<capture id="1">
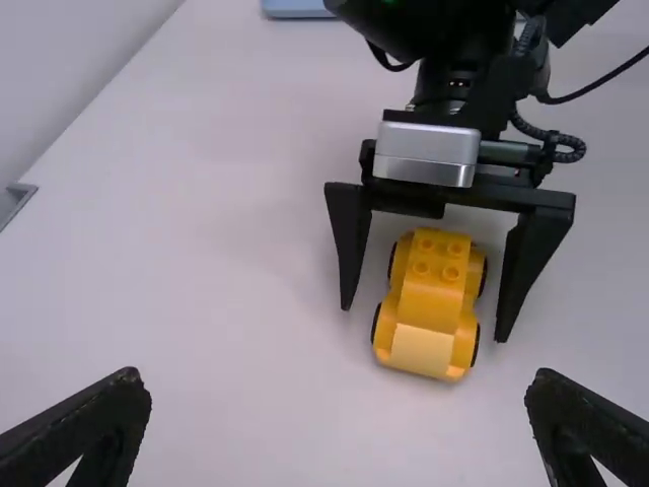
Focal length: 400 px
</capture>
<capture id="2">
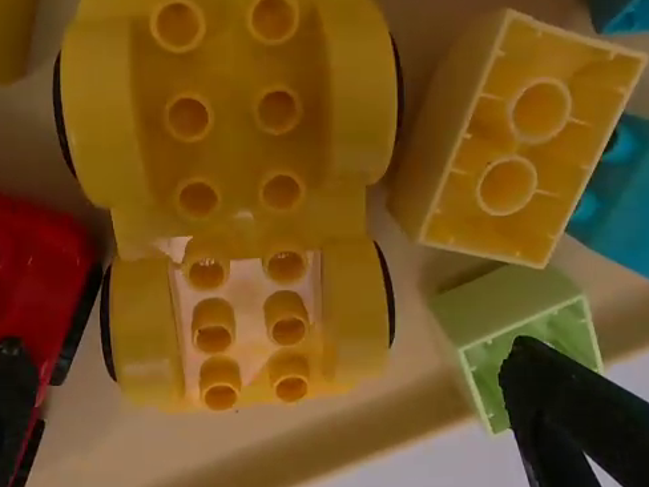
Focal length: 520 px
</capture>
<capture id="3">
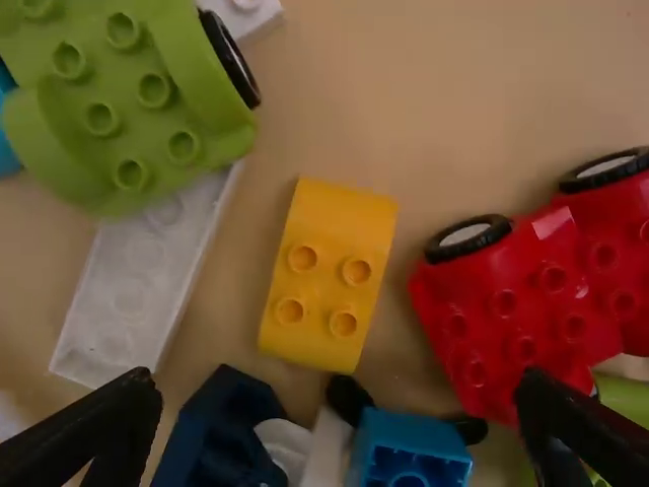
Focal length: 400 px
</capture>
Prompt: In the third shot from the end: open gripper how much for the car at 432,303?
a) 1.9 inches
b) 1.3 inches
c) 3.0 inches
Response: a

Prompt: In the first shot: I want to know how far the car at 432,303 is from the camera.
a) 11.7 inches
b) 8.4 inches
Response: b

